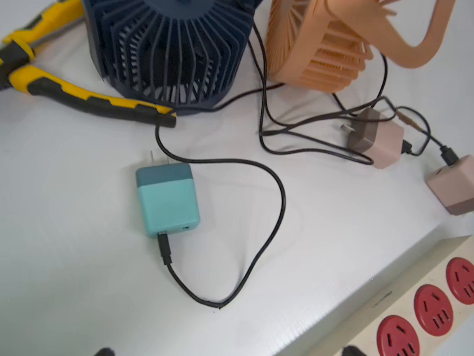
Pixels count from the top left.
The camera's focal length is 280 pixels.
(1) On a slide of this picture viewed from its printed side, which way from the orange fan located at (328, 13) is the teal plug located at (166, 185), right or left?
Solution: Left
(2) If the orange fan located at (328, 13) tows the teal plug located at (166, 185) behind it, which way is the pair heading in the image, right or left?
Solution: Right
